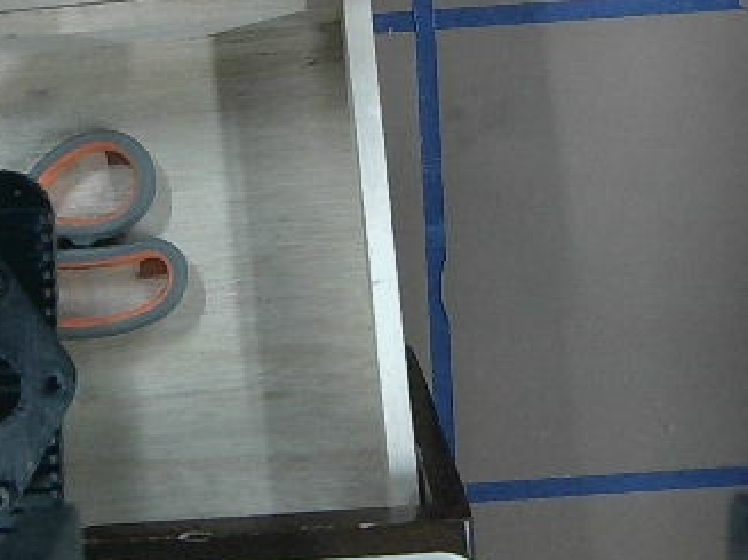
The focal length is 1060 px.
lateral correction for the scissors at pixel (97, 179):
Left: 10 cm
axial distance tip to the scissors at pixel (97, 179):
26 cm
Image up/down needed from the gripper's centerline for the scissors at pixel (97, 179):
Up
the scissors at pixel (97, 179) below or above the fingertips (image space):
Above
